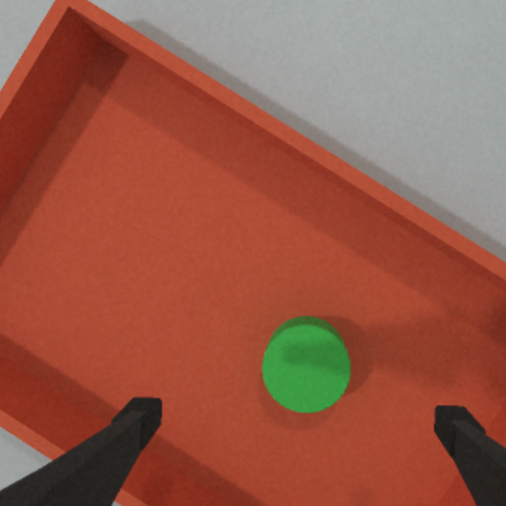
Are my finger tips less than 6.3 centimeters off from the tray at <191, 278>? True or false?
false
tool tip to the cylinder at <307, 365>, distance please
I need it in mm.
69 millimeters in a straight line.
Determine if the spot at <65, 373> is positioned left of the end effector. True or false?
true
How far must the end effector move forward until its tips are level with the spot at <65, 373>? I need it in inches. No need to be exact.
I'd say 4 inches.
